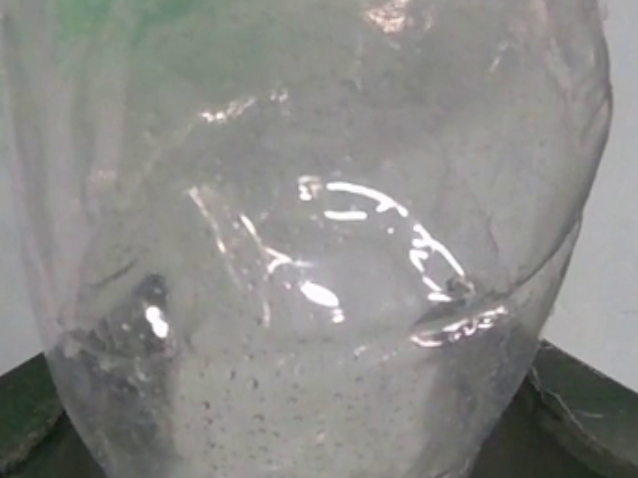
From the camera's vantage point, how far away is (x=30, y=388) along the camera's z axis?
0.306 ft

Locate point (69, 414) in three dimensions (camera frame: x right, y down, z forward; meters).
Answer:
(-0.027, 0.019, 0.088)

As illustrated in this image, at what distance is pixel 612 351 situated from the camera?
324mm

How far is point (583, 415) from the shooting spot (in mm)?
82

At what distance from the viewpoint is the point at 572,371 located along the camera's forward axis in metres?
0.095

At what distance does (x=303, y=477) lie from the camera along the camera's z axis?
0.254ft

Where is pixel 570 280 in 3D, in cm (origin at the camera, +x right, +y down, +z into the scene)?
(10.3, 1.7, 32.5)

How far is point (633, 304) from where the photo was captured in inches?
12.63

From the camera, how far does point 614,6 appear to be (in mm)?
312

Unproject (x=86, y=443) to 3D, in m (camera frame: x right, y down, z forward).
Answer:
(-0.026, 0.023, 0.091)

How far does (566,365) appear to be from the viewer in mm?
97

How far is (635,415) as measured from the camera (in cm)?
8.3
